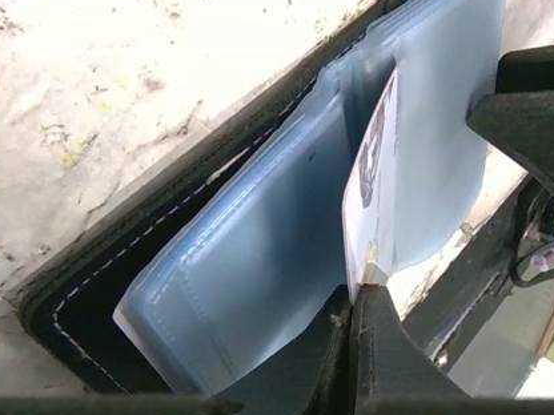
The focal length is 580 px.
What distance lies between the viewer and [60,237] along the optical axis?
103 mm

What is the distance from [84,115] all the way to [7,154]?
0.012m

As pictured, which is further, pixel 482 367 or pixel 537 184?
pixel 482 367

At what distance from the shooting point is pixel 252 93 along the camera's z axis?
121 millimetres

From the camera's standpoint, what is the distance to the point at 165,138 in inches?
4.33

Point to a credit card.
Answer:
[372, 180]

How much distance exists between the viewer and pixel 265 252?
0.410 ft

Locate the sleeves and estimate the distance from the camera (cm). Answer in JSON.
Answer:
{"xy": [256, 258], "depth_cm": 12.3}

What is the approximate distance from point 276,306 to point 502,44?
0.136m

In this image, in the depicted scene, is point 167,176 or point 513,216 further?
point 513,216

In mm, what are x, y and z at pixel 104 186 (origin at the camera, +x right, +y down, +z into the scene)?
(-28, -3, 105)

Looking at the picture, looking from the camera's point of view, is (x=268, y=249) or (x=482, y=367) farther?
(x=482, y=367)

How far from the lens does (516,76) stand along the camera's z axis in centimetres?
18.3

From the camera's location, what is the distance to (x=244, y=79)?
0.385 ft

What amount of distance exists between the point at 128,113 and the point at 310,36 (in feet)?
0.147

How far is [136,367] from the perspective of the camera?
0.388ft

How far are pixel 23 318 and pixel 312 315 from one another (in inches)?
2.77

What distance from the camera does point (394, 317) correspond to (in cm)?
11.6

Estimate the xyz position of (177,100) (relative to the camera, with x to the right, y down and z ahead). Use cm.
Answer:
(-1.7, -1.9, 10.8)
